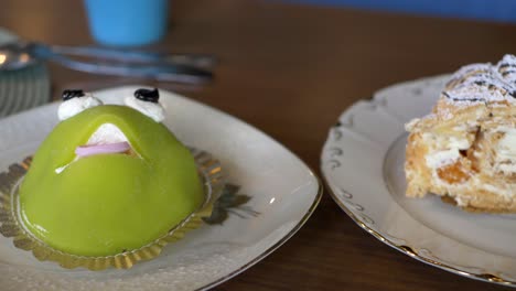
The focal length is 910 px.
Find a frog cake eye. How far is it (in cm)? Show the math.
Pixel: (75, 103)
Edge pixels: (57, 109), (94, 97)
Span in pixels = √((94 - 57)² + (109 - 97)²) = 39 px
True span ≈ 1.7 cm
Distance = focal length × true span / span in pixels = 910 × 1.7 / 39 = 39.7 cm
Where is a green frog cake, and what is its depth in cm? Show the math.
Pixel: (108, 178)
Edge pixels: (20, 219), (181, 144)
Span in pixels = √((181 - 20)² + (219 - 144)²) = 178 px
True span ≈ 7.3 cm
Distance = focal length × true span / span in pixels = 910 × 7.3 / 178 = 37.3 cm
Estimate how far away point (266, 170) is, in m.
0.42
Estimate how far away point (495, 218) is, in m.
0.41
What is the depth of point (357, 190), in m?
0.40
